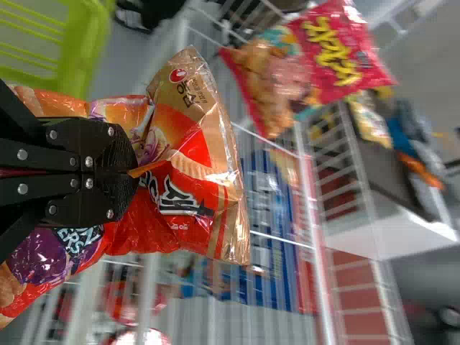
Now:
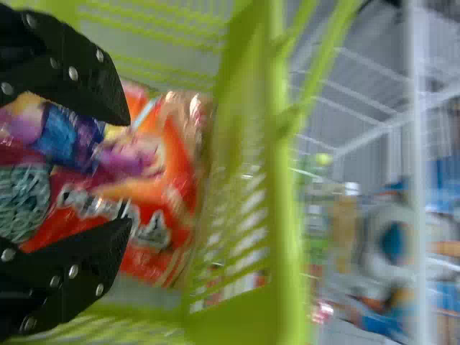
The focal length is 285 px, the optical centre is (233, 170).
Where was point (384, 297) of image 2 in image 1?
[187, 265]
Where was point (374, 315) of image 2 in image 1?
[184, 282]
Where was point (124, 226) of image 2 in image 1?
out of view
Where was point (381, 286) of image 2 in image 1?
[185, 258]
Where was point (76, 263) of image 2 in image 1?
on the gripper
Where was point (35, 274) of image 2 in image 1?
on the gripper
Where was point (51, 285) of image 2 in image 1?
on the gripper
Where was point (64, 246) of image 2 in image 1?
on the gripper
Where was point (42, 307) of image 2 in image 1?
on the gripper
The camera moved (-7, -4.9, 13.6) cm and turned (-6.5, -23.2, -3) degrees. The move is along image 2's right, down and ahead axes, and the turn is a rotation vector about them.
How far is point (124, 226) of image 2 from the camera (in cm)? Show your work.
Same point in image 1: out of view, so can't triangulate
Estimated depth ≈ 15.7 cm
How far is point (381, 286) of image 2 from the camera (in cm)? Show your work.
Same point in image 1: (185, 258)
Lens distortion: small
With the camera's turn undone = (185, 258) rotated by (6.5, 23.2, 3) degrees = (298, 225)
Shift in x = 298 - 381 = -83 px
Pixels from centre = 298 - 233 = 65 px
Depth = (focal length · move right - pixels from centre · move ahead) / shift = (285 · (-7) - 65 · 13.6) / (-83) = (-1995 - 884) / (-83) = -2879 / (-83) = 34.7 cm
